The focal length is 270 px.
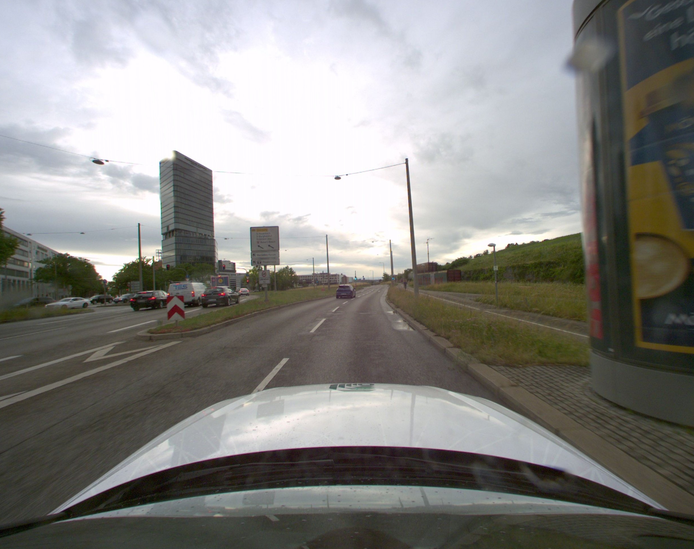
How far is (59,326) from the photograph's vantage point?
11.6 m

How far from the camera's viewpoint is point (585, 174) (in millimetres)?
3278

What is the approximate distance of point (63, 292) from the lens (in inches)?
2749

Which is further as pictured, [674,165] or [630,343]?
[630,343]

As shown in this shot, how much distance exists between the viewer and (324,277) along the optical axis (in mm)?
69903

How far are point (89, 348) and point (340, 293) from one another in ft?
70.5

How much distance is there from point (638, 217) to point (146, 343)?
926 centimetres

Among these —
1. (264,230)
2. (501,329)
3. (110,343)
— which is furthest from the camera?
(264,230)

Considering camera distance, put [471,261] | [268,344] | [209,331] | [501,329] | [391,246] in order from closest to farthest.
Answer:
[501,329] < [268,344] < [209,331] < [471,261] < [391,246]

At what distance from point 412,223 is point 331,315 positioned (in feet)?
45.5

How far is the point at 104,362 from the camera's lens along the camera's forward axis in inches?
209

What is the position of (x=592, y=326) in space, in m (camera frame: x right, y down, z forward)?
(2.92, 0.61, 3.27)

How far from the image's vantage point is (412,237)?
74.9ft

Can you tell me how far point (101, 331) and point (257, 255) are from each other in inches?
457

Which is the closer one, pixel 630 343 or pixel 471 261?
pixel 630 343

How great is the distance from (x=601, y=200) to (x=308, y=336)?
637cm

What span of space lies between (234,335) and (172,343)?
1.53 metres

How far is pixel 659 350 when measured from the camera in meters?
2.60

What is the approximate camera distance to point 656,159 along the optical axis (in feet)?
8.72

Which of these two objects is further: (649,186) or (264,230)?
(264,230)

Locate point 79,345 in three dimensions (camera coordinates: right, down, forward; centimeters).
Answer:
(-697, 181, 713)

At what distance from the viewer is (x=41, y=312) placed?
66.2 ft

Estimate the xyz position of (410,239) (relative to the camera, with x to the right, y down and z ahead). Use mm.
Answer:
(5267, -2865, 22833)
